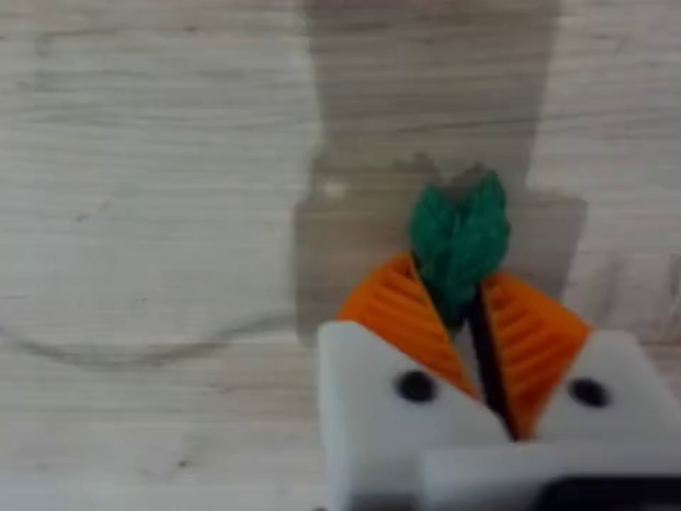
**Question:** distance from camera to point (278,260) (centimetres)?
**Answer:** 19.4 cm

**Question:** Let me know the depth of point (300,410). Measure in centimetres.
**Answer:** 23.5 cm

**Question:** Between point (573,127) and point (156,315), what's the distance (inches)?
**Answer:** 6.6 in

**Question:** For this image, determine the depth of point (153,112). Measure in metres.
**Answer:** 0.164 m

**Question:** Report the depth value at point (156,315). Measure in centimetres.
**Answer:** 20.4 cm

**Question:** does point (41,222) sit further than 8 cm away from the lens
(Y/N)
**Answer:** Y

